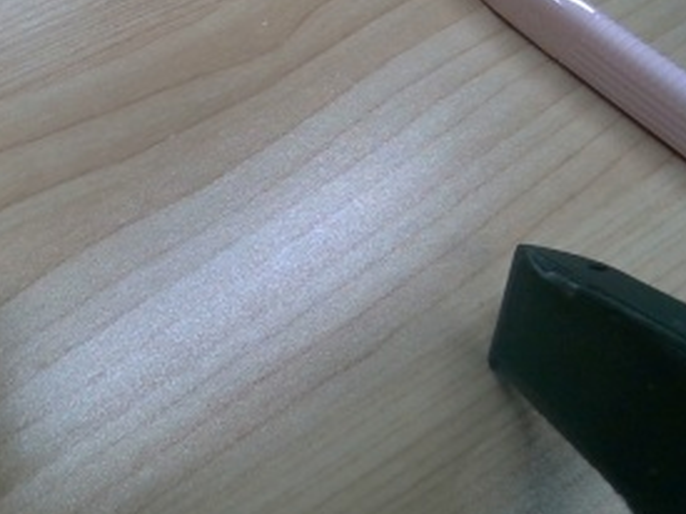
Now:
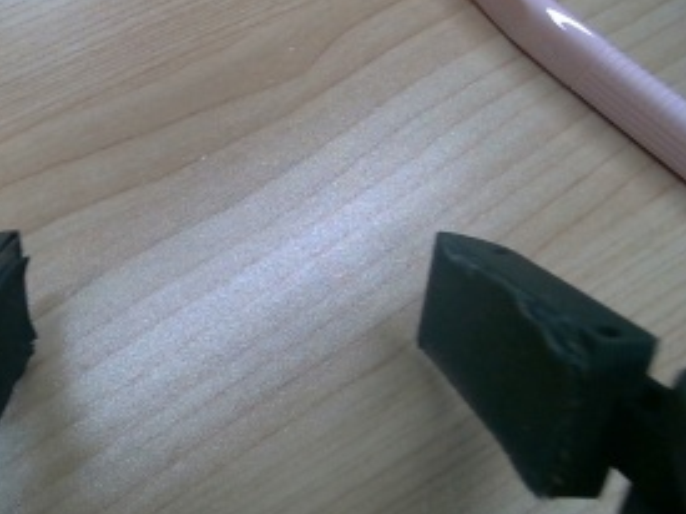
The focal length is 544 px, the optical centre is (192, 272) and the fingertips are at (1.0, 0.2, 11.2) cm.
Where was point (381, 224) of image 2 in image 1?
[364, 205]
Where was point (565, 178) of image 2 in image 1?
[556, 154]
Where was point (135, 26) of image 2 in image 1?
[97, 0]
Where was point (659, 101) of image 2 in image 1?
[653, 70]
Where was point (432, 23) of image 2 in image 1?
out of view
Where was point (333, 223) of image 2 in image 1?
[312, 204]
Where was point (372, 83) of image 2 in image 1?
[351, 58]
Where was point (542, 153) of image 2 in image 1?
[531, 128]
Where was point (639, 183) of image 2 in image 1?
[634, 158]
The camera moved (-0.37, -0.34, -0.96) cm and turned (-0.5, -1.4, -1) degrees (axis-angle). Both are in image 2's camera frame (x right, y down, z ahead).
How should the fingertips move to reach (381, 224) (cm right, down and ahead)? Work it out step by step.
Match in image 1: (364, 205)
Lens distortion: small
Corrected for the turn = (364, 205) rotated by (0.5, 1.4, 1) degrees = (380, 203)
Disparity in y = 203 − 224 = -21 px
Pixels from centre = 203 − 272 = -69 px
Depth = (focal length × move down − pixels from centre × move ahead) / disparity = (544 × (-0.34) − (-69) × (-0.96)) / (-21) = (-184.96 − 66.24) / (-21) = -251.2 / (-21) = 12.0 cm
Right of the camera = (x − centre x) × depth / focal length = (381 − 192) × 12.0 / 544 = 4.2 cm
Down from the camera = (y − centre y) × depth / focal length = (224 − 272) × 12.0 / 544 = -1.1 cm
From the fingertips = (right, down, depth) − fingertips = (4.2, -1.1, 12.0) − (1.0, 0.2, 11.2) = (3.2, -1.3, 0.8) cm
Between the fingers? maybe
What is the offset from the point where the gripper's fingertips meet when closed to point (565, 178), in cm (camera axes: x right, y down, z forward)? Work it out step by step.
Match in image 1: (556, 154)
Lens distortion: small
Corrected for the turn = (556, 154) rotated by (0.5, 1.4, 1) degrees = (578, 154)
Disparity in y = 154 − 178 = -24 px
Pixels from centre = 154 − 272 = -118 px
Depth = (focal length × move down − pixels from centre × move ahead) / disparity = (544 × (-0.34) − (-118) × (-0.96)) / (-24) = (-184.96 − 113.28) / (-24) = -298.24 / (-24) = 12.4 cm
Right of the camera = (x − centre x) × depth / focal length = (565 − 192) × 12.4 / 544 = 8.5 cm
Down from the camera = (y − centre y) × depth / focal length = (178 − 272) × 12.4 / 544 = -2.1 cm
From the fingertips = (right, down, depth) − fingertips = (8.5, -2.1, 12.4) − (1.0, 0.2, 11.2) = (7.5, -2.3, 1.2) cm
Between the fingers? no
